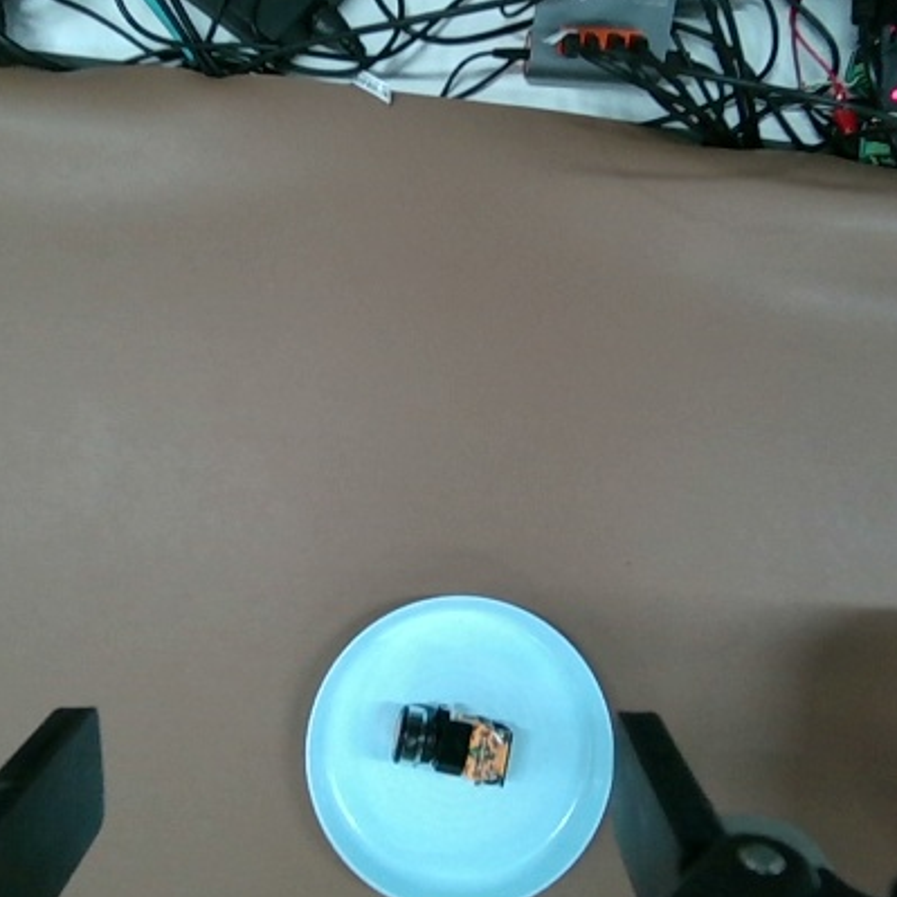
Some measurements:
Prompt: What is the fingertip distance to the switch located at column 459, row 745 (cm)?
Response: Around 37.2 centimetres.

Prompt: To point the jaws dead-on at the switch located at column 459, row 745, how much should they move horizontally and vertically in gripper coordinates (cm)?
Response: Right by 3.8 centimetres / down by 15.4 centimetres.

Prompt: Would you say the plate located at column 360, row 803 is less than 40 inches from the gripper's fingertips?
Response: Yes.

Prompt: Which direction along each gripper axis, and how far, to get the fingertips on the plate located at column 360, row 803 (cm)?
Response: Left by 2.1 centimetres / down by 19.8 centimetres / forward by 35.1 centimetres.

